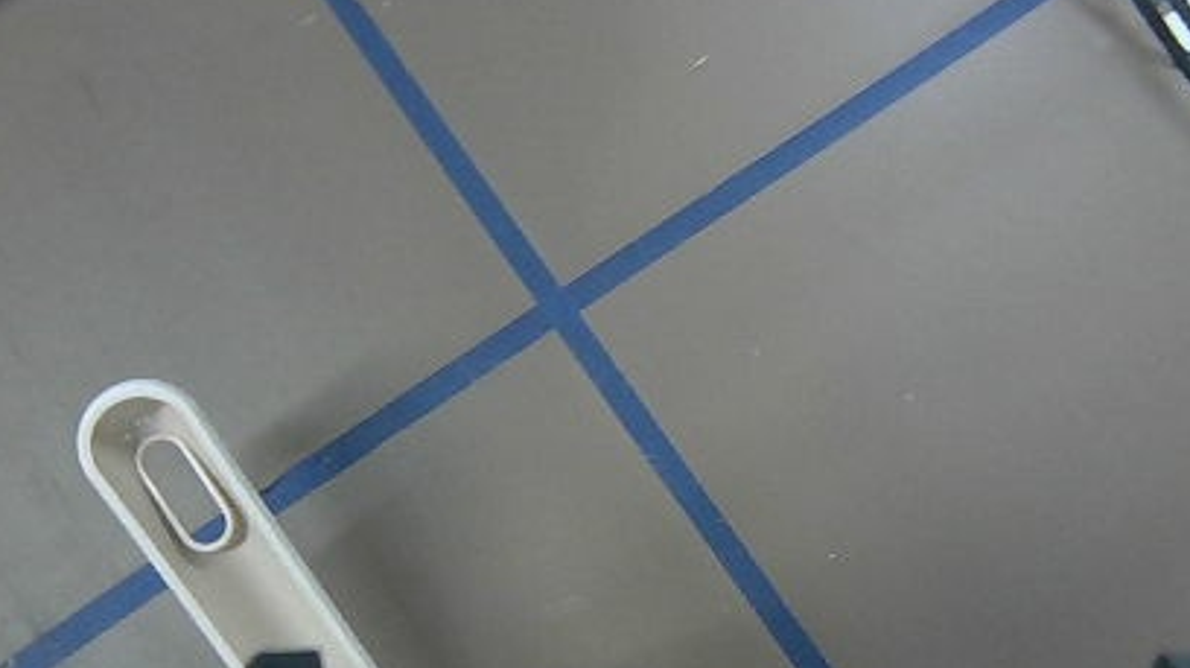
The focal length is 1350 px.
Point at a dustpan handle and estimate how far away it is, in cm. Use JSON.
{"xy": [228, 567], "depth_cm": 41.1}
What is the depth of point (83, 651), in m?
0.412
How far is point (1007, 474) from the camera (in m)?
0.454
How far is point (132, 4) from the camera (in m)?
0.455
